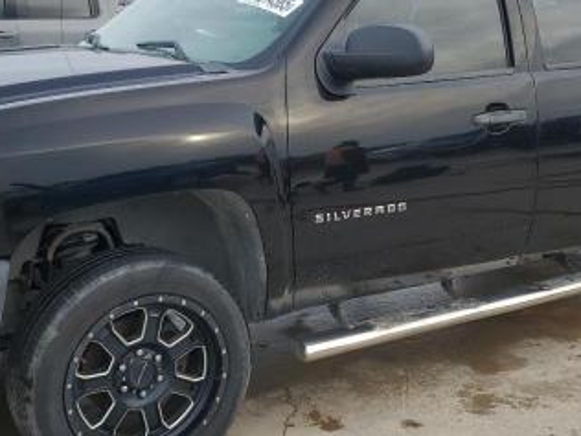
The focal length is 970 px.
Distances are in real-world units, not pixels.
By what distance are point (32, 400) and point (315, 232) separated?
43.8 inches

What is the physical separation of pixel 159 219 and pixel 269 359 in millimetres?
1196

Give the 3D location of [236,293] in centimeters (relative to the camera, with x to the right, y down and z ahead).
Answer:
(-19, 27, 348)

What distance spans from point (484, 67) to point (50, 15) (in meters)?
6.42

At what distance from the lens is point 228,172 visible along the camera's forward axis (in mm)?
3173

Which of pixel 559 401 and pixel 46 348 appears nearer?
pixel 46 348

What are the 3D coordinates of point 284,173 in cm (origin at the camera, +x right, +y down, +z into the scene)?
(-2, -15, 330)

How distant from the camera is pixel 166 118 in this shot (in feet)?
10.1

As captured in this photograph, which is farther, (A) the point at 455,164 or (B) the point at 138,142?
(A) the point at 455,164

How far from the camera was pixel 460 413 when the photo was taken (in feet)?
12.4

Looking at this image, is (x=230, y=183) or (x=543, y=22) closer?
(x=230, y=183)

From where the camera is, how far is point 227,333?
3229 mm

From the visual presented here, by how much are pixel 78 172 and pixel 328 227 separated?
954mm

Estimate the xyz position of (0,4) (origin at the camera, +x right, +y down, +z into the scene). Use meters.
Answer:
(-2.71, -1.99, 9.09)

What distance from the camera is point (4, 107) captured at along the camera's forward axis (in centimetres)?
287

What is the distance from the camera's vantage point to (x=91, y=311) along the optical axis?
2.97m

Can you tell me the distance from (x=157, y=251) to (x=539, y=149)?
167cm

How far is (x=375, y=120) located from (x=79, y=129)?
1092mm

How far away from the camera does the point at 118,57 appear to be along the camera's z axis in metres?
3.58

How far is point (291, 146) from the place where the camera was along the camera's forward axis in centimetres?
331

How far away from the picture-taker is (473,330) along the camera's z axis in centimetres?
473
